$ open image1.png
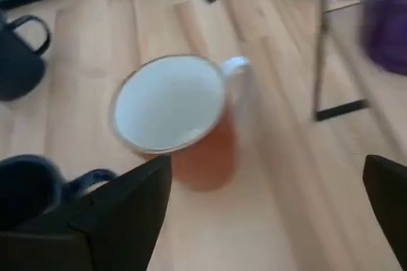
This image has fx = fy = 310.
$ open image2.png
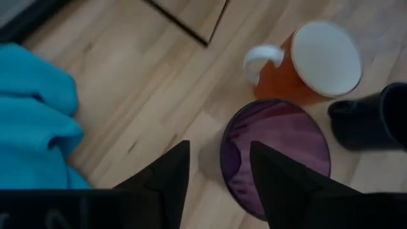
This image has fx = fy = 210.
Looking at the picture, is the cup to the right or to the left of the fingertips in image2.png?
Right
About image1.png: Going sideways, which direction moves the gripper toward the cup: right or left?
Left
